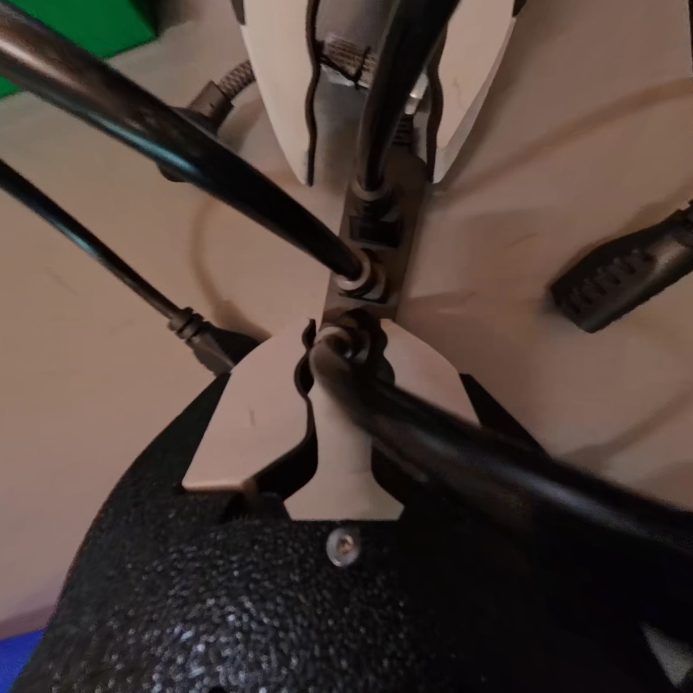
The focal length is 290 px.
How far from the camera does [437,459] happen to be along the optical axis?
0.067m

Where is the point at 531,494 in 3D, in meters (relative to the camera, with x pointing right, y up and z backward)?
(0.038, -0.031, -0.060)

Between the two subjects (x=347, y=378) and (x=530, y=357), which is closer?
(x=347, y=378)

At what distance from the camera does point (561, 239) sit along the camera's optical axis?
157mm

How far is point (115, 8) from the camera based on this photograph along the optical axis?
16.0 cm

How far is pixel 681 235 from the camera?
10.6cm

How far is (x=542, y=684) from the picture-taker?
3.6 cm

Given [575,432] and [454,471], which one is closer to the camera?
[454,471]

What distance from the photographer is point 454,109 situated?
0.116 m

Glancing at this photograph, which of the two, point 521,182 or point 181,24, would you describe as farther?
point 181,24

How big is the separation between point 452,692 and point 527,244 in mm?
180

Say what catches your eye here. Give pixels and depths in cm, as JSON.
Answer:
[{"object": "dark grey power strip", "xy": [375, 236], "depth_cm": 13.4}]

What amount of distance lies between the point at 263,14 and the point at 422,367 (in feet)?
0.428

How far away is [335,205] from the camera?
17.4cm

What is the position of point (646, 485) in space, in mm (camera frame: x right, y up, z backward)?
(163, -75, -157)

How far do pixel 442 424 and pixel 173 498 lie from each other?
0.063 metres

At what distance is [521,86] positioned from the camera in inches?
6.07

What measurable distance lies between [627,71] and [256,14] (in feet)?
0.592
